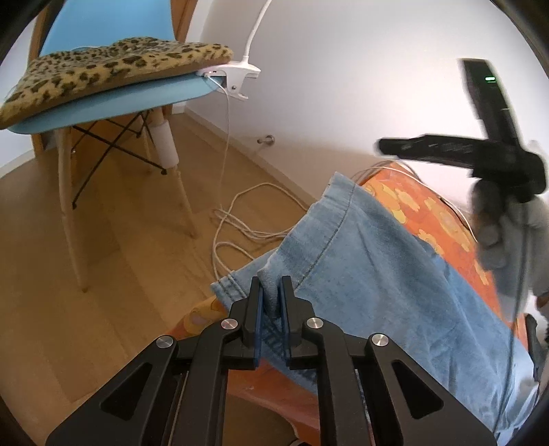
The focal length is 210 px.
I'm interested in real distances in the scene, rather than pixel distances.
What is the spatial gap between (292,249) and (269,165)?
0.808 meters

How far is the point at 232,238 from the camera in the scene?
614 millimetres

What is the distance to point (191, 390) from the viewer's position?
0.040 meters

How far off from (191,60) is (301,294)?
318mm

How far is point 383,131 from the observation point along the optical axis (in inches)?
21.18

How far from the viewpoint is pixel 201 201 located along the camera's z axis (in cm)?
68.1

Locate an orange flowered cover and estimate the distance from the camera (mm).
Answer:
[443, 220], 351 mm

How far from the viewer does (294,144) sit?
77.7cm

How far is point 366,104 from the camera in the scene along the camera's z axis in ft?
1.744

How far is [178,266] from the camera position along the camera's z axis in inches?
19.93

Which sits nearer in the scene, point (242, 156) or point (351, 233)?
point (351, 233)

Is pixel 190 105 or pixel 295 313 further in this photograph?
pixel 190 105

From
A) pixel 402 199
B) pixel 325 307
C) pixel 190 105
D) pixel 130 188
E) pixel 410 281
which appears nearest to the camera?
pixel 325 307

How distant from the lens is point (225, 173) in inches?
32.22

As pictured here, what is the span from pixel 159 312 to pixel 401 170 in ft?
2.376

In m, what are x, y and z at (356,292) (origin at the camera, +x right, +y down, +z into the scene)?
(0.061, 0.046, 0.136)

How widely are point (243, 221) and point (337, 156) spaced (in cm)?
39.8

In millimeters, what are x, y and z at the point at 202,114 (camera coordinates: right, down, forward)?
(-403, -676, 1067)
